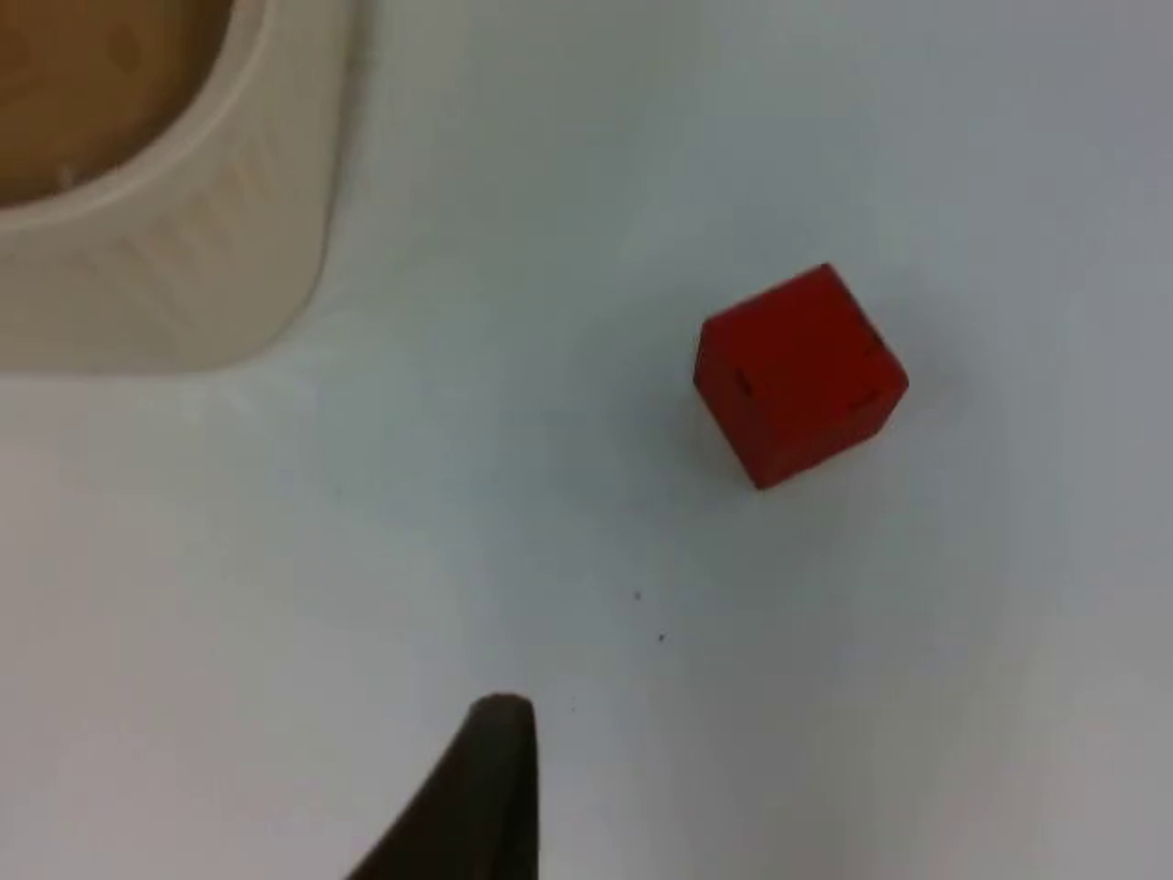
Estimate the red block at pixel (798,374)'s real width, not how big it looks in the image. Report lengths in m.
=> 0.066m
I'd like the distance from the camera to the red block at pixel (798,374). Report lengths in m.
=> 0.358m
